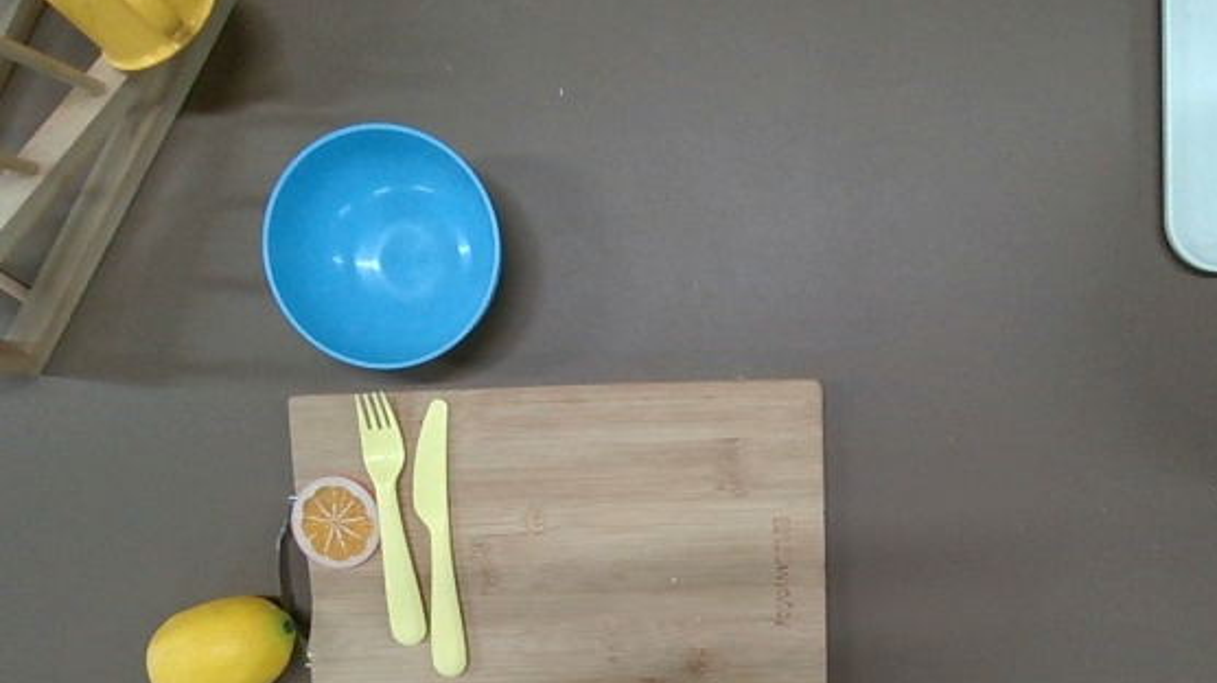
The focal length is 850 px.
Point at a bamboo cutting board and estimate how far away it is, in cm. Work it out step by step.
Pixel: (572, 570)
Opposite edges: (310, 578), (825, 567)
Span in pixels = sqrt((825 - 310)^2 + (578 - 567)^2) = 515 px
Actual span ≈ 32.5 cm
Distance = focal length * actual span / span in pixels = 850 * 32.5 / 515 = 53.6 cm
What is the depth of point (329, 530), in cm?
53.0
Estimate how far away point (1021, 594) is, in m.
0.537
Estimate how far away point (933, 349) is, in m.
0.523
